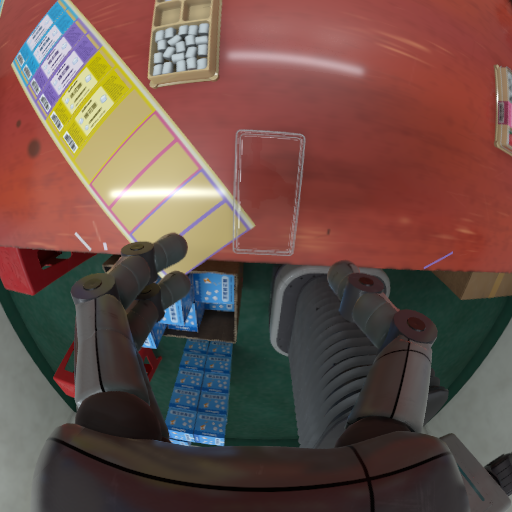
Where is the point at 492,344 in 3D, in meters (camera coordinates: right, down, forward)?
(2.164, 0.810, 1.308)

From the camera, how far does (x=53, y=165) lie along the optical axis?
0.621ft

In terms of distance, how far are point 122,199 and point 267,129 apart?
0.155 meters

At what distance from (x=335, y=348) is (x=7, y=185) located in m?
0.710

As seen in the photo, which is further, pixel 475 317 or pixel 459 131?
pixel 475 317

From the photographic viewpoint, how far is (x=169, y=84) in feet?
0.532

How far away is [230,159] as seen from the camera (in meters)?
0.196

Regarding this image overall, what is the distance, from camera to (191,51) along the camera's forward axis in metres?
0.138

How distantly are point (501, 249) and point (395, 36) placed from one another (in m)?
0.328

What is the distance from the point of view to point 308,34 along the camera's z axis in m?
0.142

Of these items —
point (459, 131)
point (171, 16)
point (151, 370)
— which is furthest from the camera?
point (151, 370)

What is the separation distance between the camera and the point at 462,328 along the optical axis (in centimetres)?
132.7

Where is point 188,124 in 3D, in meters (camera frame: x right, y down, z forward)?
(-0.059, -0.115, 0.181)

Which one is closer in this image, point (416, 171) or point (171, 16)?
point (171, 16)

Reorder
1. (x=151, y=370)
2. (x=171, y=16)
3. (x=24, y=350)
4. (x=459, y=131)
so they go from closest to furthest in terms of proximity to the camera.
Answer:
(x=171, y=16) < (x=459, y=131) < (x=151, y=370) < (x=24, y=350)

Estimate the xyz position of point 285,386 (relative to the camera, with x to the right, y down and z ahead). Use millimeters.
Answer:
(209, 925, 1514)

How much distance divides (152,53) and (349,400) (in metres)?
0.586

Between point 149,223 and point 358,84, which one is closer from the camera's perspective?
point 358,84

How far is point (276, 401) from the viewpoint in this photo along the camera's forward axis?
161.2 cm

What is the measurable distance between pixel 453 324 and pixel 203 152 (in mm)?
1966

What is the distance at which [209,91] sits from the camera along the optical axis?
0.553 ft

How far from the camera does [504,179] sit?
0.183 meters

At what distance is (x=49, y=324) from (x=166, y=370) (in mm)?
1061
